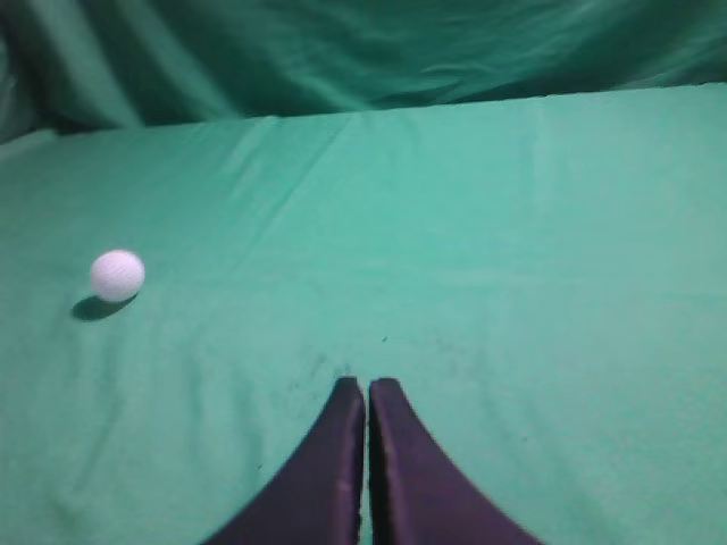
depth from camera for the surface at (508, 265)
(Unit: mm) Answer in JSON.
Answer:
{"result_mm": 410}
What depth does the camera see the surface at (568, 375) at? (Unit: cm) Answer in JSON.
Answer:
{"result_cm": 31.7}
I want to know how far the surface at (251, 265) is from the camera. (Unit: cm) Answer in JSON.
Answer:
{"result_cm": 47.8}
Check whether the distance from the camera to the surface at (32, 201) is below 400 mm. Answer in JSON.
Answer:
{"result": false}
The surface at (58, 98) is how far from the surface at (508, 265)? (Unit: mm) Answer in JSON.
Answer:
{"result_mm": 773}
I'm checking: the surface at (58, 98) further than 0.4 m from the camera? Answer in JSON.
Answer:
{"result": true}
